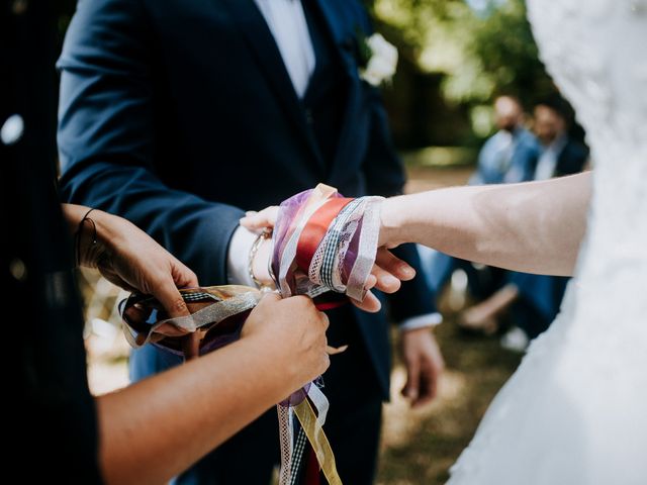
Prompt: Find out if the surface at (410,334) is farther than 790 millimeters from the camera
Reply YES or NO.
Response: YES

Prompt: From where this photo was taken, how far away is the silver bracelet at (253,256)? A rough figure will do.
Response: roughly 1092 millimeters

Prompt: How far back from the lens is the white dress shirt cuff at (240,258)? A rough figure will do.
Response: roughly 1109 millimeters

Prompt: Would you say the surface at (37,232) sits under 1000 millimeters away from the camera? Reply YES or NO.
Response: YES

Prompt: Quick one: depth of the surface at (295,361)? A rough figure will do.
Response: roughly 859 millimeters

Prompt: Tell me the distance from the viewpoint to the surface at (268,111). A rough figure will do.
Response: roughly 1190 millimeters

